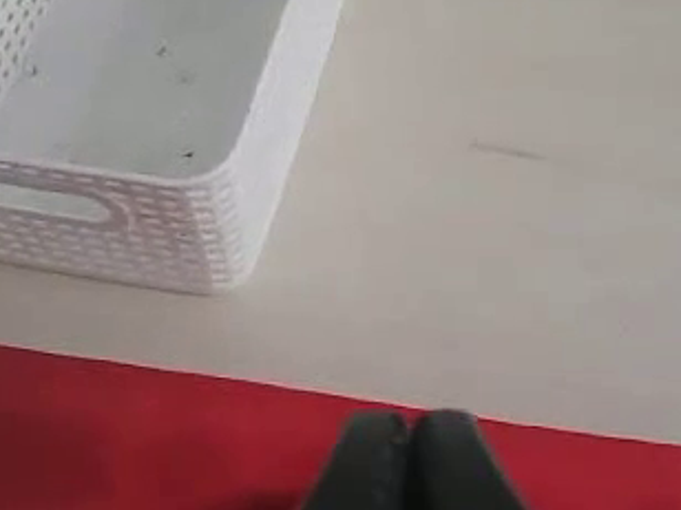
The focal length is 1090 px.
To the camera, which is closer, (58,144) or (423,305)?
(423,305)

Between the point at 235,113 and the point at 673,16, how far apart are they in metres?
0.198

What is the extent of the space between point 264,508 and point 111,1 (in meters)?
0.248

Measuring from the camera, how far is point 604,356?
1.286ft

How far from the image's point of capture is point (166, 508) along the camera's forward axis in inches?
14.45

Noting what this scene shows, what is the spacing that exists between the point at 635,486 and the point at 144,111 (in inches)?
9.70

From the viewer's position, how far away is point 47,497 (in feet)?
1.223

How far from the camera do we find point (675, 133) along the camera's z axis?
440 millimetres

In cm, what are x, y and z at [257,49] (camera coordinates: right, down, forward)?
(-3.6, -9.0, 47.3)

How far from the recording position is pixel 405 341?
0.401 metres

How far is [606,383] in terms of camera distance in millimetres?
387

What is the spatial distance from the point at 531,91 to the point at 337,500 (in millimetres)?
381

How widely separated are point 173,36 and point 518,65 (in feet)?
0.498

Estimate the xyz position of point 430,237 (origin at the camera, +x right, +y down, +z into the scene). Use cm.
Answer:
(3.5, -0.7, 42.4)

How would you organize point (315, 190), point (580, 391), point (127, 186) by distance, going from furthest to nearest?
1. point (315, 190)
2. point (580, 391)
3. point (127, 186)

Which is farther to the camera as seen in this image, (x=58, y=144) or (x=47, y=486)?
(x=58, y=144)

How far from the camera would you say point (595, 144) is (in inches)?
17.35

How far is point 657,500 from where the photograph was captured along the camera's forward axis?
34.8cm

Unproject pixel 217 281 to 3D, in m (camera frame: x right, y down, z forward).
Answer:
(-0.045, 0.010, 0.407)

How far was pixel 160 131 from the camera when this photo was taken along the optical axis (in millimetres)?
452

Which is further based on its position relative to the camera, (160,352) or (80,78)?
(80,78)

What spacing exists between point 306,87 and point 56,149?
105mm

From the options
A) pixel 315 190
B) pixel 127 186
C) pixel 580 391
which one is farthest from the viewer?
pixel 315 190
